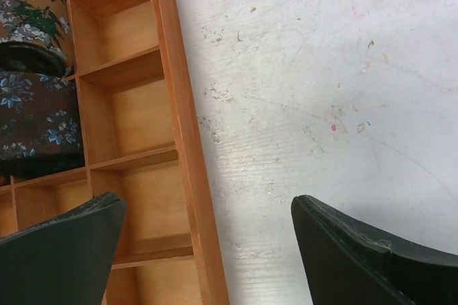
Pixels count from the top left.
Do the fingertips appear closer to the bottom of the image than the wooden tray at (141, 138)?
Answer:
yes
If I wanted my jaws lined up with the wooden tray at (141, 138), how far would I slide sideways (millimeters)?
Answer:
left: 65mm
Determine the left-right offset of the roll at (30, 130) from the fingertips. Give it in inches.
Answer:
left: 5.3in
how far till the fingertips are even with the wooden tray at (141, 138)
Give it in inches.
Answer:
4.7in
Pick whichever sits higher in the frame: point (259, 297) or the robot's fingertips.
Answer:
the robot's fingertips
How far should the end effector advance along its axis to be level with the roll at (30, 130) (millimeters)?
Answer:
80mm
